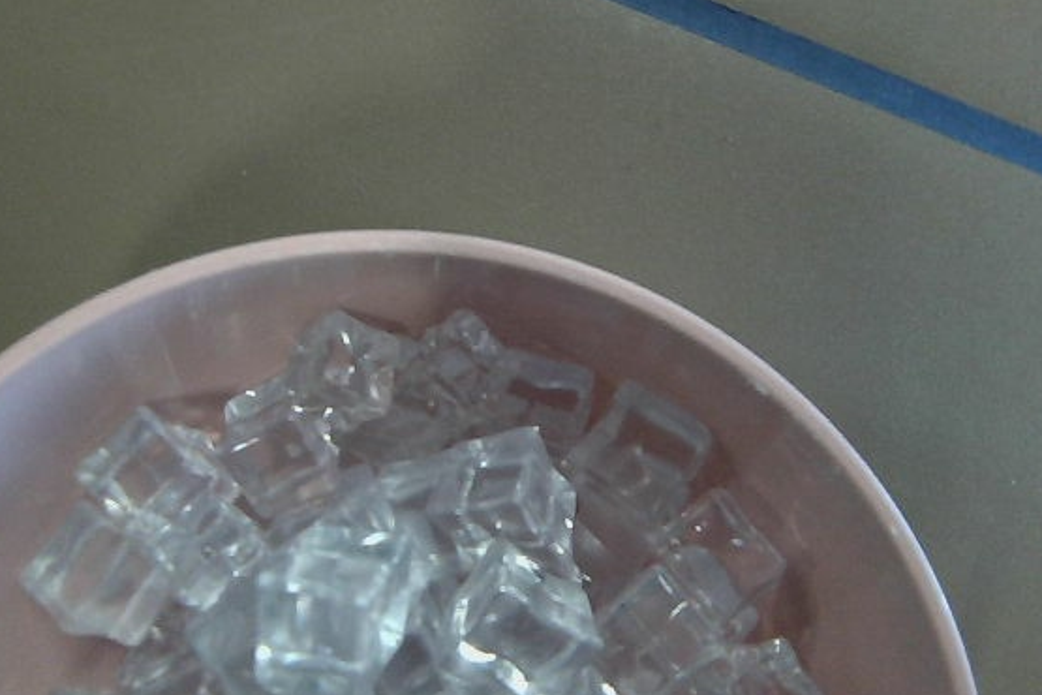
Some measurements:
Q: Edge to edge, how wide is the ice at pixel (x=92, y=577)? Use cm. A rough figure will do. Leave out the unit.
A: 3
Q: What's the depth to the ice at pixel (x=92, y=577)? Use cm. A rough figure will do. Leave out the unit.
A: 19
